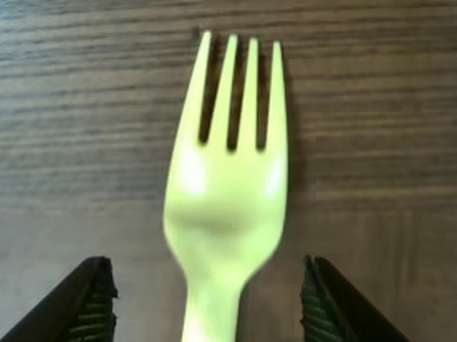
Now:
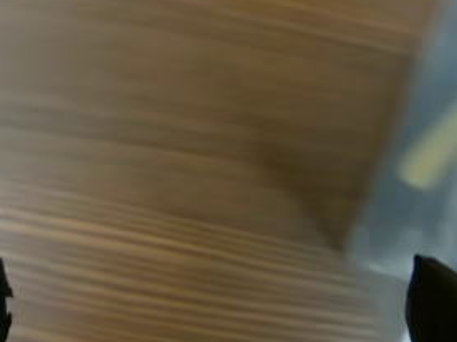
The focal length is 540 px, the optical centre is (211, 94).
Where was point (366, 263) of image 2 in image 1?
out of view
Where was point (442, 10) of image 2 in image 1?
out of view
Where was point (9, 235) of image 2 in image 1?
out of view
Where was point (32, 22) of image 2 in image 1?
out of view
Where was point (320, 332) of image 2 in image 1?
out of view
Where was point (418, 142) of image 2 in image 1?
out of view
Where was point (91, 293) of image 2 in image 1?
out of view
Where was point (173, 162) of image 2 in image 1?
out of view
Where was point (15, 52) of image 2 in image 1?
out of view
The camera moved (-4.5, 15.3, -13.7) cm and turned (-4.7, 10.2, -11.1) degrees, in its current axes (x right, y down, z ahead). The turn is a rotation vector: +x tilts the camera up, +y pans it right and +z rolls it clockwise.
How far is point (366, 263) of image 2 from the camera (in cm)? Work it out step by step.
Match in image 1: out of view, so can't triangulate
Estimated depth ~ 32.6 cm
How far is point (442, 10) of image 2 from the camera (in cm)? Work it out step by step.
Match in image 1: out of view, so can't triangulate
Estimated depth ~ 29.6 cm
